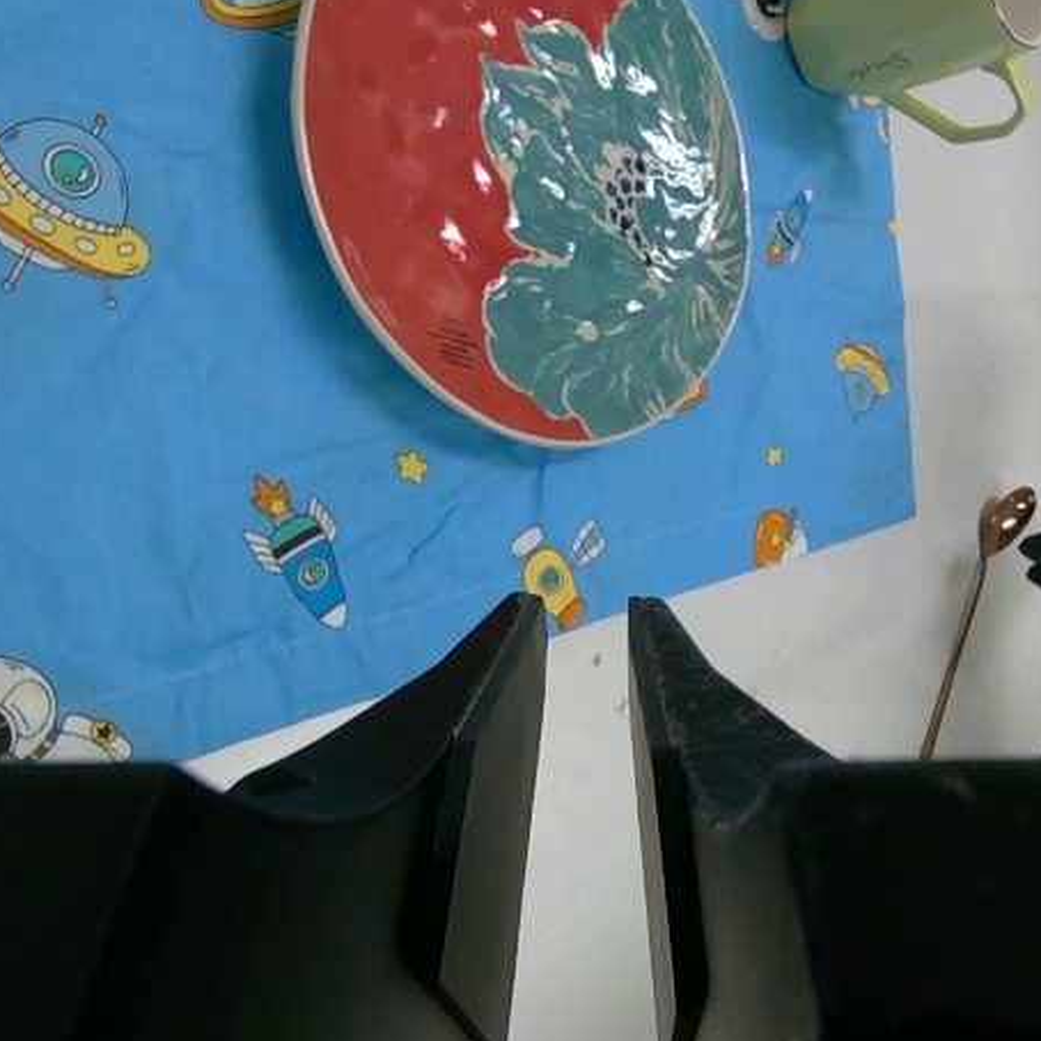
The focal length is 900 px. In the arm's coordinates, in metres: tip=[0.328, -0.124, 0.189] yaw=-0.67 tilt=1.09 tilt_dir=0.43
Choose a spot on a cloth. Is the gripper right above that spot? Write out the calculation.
Cloth: at (184, 523)
Spot straight below the gripper: (229, 578)
Offset right in the picture ≈ -0.014 m
Offset up in the picture ≈ 0.017 m
Picture right, in the arm's axes = (cos(yaw), sin(yaw)) = (cos(-0.67), sin(-0.67)) = (0.784, -0.621)
Picture up, in the arm's axes = (-sin(yaw), cos(yaw)) = (0.621, 0.784)
Move = offset right × picture right + offset up × picture up = -0.014 × (0.784, -0.621) + 0.017 × (0.621, 0.784) = (0.000, 0.022) m
Target = tip + move = (0.328, -0.124) + (0.000, 0.022) = (0.328, -0.102) m
Length of the move = √(0.000² + 0.022²) = 0.022 m
Lined up (within 0.02 m)? 0.022 ≥ 0.02, so no
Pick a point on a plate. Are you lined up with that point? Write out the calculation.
Plate: at (521, 145)
Spot straight below the gripper: (229, 578)
Offset right in the picture ≈ 0.104 m
Offset up in the picture ≈ 0.164 m
Picture right, in the arm's axes = (cos(yaw), sin(yaw)) = (cos(-0.67), sin(-0.67)) = (0.784, -0.621)
Picture up, in the arm's axes = (-sin(yaw), cos(yaw)) = (0.621, 0.784)
Move = offset right × picture right + offset up × picture up = 0.104 × (0.784, -0.621) + 0.164 × (0.621, 0.784) = (0.183, 0.064) m
Target = tip + move = (0.328, -0.124) + (0.183, 0.064) = (0.511, -0.060) m
Length of the move = √(0.183² + 0.064²) = 0.194 m
Lined up (within 0.02 m)? 0.194 ≥ 0.02, so no
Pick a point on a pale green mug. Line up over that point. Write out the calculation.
Pale green mug: at (881, 21)
Spot straight below the gripper: (229, 578)
Offset right in the picture ≈ 0.281 m
Offset up in the picture ≈ 0.259 m
Picture right, in the arm's axes = (cos(yaw), sin(yaw)) = (cos(-0.67), sin(-0.67)) = (0.784, -0.621)
Picture up, in the arm's axes = (-sin(yaw), cos(yaw)) = (0.621, 0.784)
Move = offset right × picture right + offset up × picture up = 0.281 × (0.784, -0.621) + 0.259 × (0.621, 0.784) = (0.381, 0.029) m
Target = tip + move = (0.328, -0.124) + (0.381, 0.029) = (0.709, -0.095) m
Length of the move = √(0.381² + 0.029²) = 0.382 m
Lined up to begin with (within 0.02 m)? 0.382 ≥ 0.02, so no
